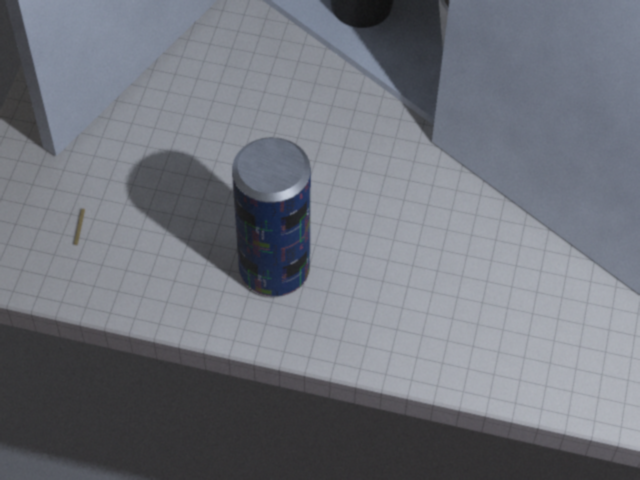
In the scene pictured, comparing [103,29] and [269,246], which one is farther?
[103,29]

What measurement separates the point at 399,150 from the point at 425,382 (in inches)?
8.04

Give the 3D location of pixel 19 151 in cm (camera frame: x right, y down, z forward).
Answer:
(-23.6, -7.0, 114.4)

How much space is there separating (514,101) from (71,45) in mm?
326

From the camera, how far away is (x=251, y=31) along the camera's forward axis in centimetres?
121.2

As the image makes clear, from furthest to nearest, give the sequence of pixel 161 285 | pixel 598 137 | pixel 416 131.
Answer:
pixel 416 131 > pixel 161 285 > pixel 598 137

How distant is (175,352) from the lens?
1063mm

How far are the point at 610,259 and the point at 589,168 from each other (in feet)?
0.291

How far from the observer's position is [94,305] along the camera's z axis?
107.0 centimetres

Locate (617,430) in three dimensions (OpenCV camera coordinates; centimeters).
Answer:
(20.8, 13.3, 102.1)

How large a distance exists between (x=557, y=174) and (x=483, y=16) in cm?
13.5

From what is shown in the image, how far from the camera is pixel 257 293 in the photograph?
107.2cm

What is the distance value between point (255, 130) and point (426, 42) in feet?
0.534

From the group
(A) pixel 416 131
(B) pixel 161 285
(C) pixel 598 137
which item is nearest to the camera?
(C) pixel 598 137

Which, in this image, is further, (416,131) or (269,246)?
(416,131)

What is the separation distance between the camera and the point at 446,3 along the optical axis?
45.12 inches

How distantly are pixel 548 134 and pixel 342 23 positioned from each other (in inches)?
9.91

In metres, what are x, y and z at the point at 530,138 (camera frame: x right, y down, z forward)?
(0.151, -0.073, 1.048)

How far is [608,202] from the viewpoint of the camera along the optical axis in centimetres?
102.9

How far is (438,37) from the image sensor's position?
120.0 cm

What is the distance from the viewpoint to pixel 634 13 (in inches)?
34.71

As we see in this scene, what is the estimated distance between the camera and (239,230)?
3.345 feet

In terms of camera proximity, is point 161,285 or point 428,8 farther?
point 428,8
